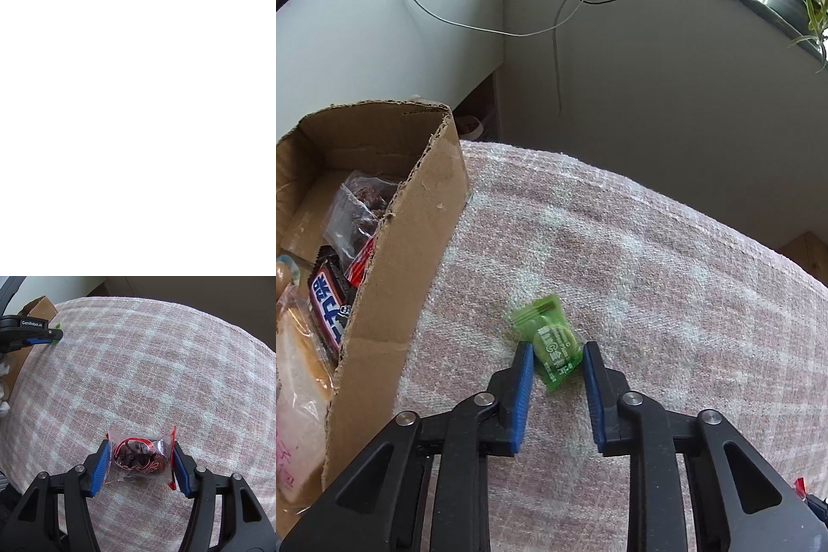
I'd like to know which is nearer the camera: the checked cloth @ (669, 263) or the spot at pixel (367, 425). Answer in a sentence. Answer: Comparing how far the checked cloth @ (669, 263) and the spot at pixel (367, 425) are from the camera, the nearer is the spot at pixel (367, 425).
From the viewpoint of this shot, is the spot at pixel (603, 296) under 19 cm away? True or false? Answer: True
Between the spot at pixel (580, 391) and the spot at pixel (402, 89), which is at greater depth? Answer in a sentence. Answer: Between the spot at pixel (580, 391) and the spot at pixel (402, 89), the object deeper in the scene is the spot at pixel (402, 89).
